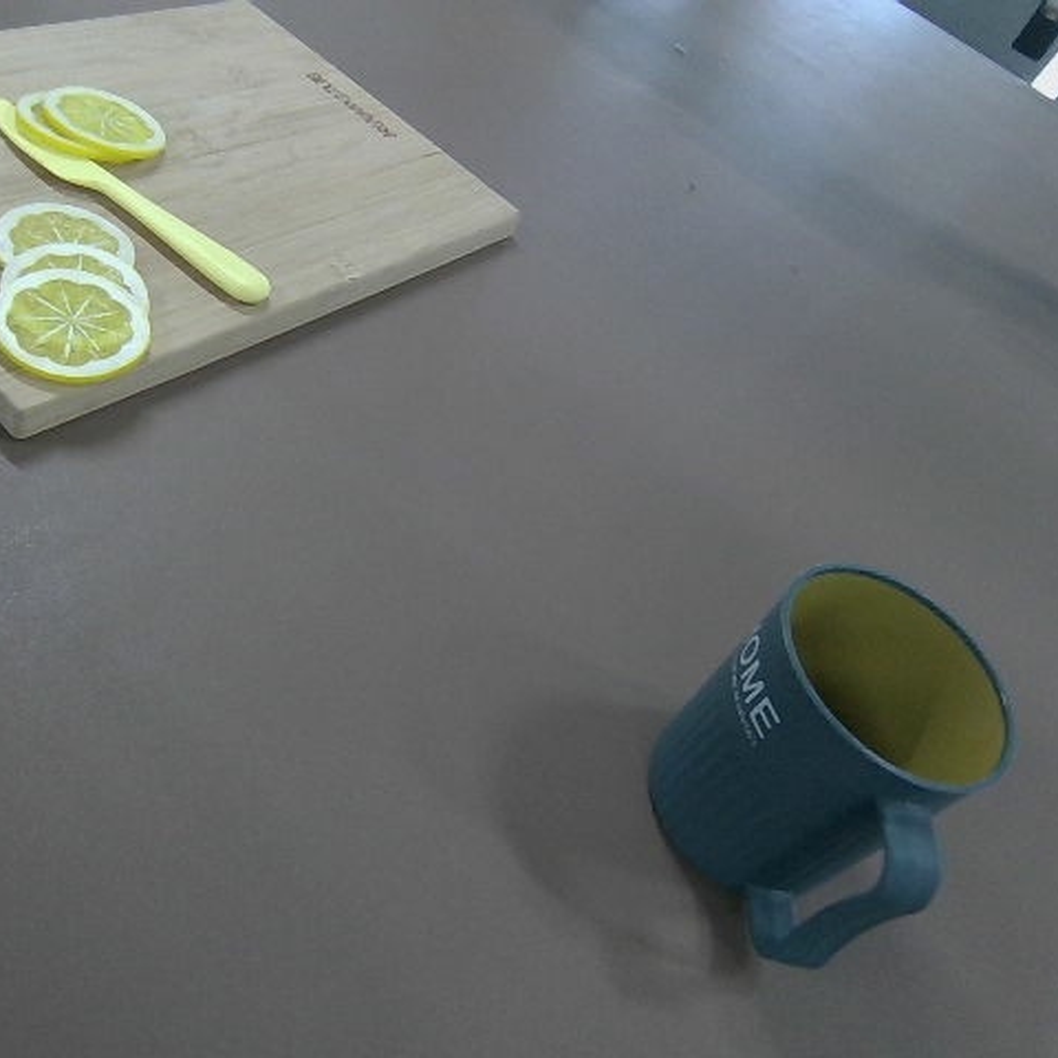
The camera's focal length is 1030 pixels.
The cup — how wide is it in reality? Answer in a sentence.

From the image, the width of the cup is estimated at 11.6 cm.

